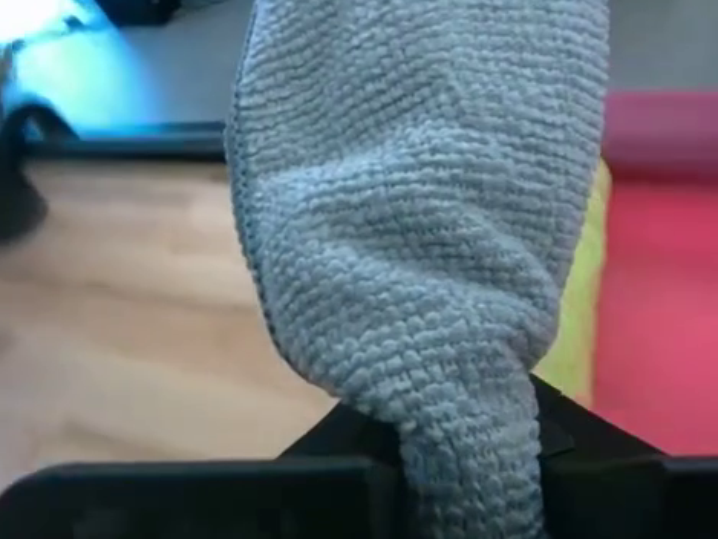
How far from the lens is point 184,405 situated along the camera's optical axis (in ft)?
1.004

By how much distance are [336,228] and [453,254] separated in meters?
0.019

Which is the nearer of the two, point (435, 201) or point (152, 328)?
point (435, 201)

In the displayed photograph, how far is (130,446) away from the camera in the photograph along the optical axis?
29.9cm

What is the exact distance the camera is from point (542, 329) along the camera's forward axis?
74 mm

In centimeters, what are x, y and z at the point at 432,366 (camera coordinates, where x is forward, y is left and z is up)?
(6.8, -1.0, -1.3)

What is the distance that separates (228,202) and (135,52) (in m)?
3.153

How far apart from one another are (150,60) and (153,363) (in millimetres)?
3041

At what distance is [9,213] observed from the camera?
0.456 m

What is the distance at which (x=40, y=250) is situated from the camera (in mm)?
455

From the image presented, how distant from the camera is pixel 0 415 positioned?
0.345m

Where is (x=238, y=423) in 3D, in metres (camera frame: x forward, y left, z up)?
(0.287, 0.067, -0.087)

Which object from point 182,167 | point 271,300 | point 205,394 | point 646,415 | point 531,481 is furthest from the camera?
point 182,167

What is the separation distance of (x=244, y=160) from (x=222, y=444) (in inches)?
8.96

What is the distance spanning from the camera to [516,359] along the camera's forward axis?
7.2cm

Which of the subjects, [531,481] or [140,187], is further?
[140,187]

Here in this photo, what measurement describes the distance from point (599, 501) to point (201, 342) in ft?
1.034

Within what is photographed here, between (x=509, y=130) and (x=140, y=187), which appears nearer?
(x=509, y=130)

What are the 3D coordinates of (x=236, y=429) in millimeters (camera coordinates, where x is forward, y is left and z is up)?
(285, 68, -89)

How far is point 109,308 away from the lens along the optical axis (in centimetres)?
38.0

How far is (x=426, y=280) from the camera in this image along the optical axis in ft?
0.248

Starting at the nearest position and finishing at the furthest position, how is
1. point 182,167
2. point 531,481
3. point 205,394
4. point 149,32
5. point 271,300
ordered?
1. point 531,481
2. point 271,300
3. point 205,394
4. point 182,167
5. point 149,32

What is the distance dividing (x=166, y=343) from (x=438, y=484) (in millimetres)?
311
